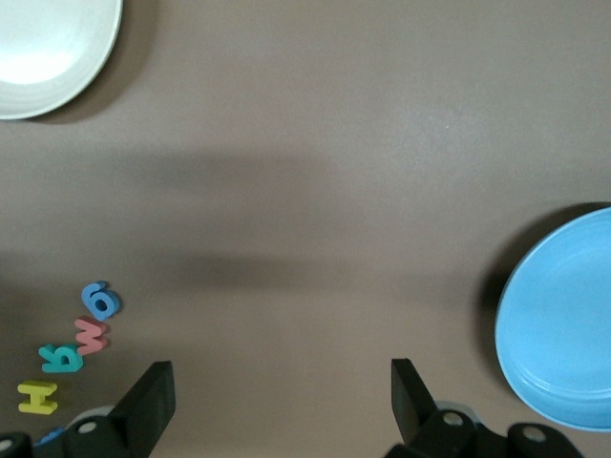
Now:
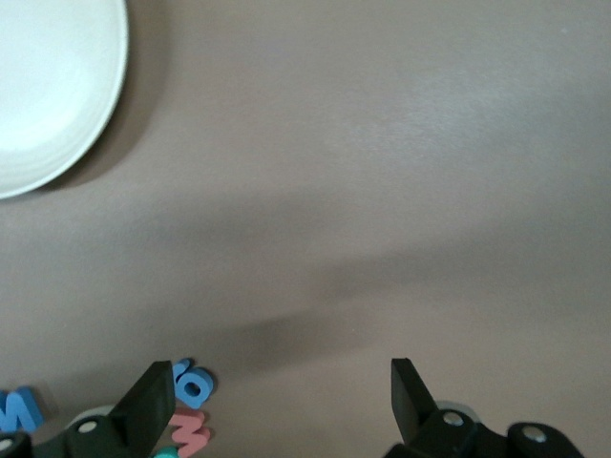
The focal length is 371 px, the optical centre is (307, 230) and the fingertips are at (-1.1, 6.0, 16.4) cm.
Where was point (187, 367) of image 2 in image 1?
[102, 288]
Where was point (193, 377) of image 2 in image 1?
[104, 296]
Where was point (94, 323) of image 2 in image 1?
[38, 233]
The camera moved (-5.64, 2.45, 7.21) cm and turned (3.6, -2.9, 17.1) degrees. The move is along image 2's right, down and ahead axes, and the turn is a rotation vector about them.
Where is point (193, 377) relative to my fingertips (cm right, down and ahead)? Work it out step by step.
Same point in image 1: (104, 296)
Lens distortion: small
Corrected for the turn = (104, 296) rotated by (-3.6, 2.9, -17.1) degrees = (155, 372)
Parallax in x = 155 − 193 = -38 px
Pixels from centre = 155 − 307 = -152 px
Depth = (focal length × move right − pixels from centre × move ahead) ÷ parallax = (371 × (-5.64) − (-152) × 7.21) ÷ (-38) = (-2092.44 − (-1095.92)) ÷ (-38) = -996.52 ÷ (-38) = 26.2 cm
Right of the camera = (x − centre x) × depth ÷ focal length = (193 − 307) × 26.2 ÷ 371 = -8.1 cm
Down from the camera = (y − centre y) × depth ÷ focal length = (377 − 230) × 26.2 ÷ 371 = 10.4 cm
From the fingertips = (right, down, depth) − fingertips = (-8.1, 10.4, 26.2) − (-1.1, 6.0, 16.4) = (-7.0, 4.4, 9.8) cm
Between the fingers? no
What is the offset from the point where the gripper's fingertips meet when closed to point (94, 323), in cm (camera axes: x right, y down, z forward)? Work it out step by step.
Same point in image 1: (38, 233)
Lens distortion: small, but there's too little parallax to triangulate reliably
Depth by eye ≈ 25.7 cm
Right of the camera ≈ -14.9 cm
Down from the camera ≈ 6.6 cm
From the fingertips = (right, down, depth) − fingertips = (-14.9, 6.6, 25.7) − (-1.1, 6.0, 16.4) = (-13.8, 0.6, 9.3) cm
Between the fingers? no
